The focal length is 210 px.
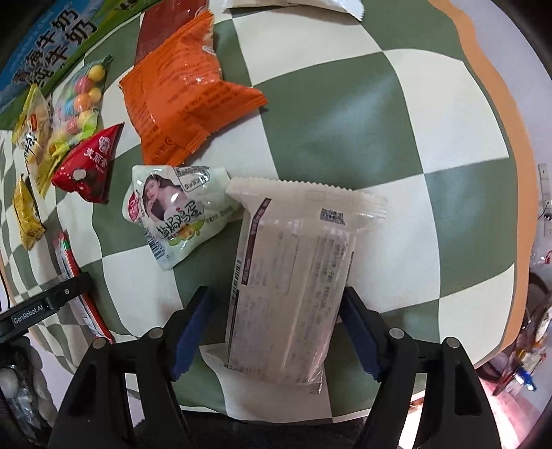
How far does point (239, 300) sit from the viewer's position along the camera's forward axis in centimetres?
9.3

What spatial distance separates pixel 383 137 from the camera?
0.094 m

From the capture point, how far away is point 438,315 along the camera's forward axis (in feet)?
0.311

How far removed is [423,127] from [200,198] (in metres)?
0.126

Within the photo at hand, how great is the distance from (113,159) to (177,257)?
0.101 metres

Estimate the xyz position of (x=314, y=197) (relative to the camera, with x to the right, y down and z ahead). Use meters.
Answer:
(0.016, -0.015, 0.086)

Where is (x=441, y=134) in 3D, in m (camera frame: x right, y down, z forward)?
(0.095, -0.056, 0.085)

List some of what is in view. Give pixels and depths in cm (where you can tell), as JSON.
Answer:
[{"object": "white packet", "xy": [293, 286], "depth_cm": 8.7}, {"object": "pale green pouch", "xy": [173, 214], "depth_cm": 9.3}, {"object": "biscuit bag", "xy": [32, 128]}, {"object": "orange bag", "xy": [183, 99], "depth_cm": 8.6}, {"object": "red triangular pack", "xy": [89, 166]}, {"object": "brown packet", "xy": [162, 31]}]

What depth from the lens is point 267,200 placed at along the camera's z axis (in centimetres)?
8.9

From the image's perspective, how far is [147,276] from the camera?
0.125m

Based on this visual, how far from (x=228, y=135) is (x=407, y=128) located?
3.89 inches

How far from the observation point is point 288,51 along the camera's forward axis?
0.094m

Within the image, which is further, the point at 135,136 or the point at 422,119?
the point at 135,136

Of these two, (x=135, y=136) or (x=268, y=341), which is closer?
(x=268, y=341)

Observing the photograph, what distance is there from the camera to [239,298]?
93 mm

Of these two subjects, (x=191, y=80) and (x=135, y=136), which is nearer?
(x=191, y=80)

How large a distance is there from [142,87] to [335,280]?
0.490 ft

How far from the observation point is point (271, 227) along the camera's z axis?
8.7 cm
